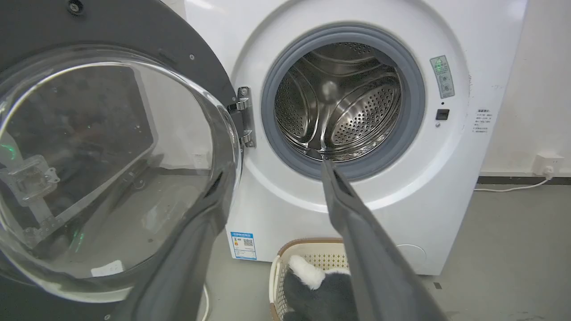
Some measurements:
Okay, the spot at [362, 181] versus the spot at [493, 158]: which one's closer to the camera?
The spot at [362, 181].

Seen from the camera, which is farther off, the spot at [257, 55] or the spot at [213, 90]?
The spot at [257, 55].

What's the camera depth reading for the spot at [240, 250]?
Approximately 65.8cm.

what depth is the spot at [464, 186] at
Approximately 46.2cm.

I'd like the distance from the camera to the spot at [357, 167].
Approximately 51.9cm.

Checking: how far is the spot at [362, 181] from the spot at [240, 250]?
Approximately 41.5cm.

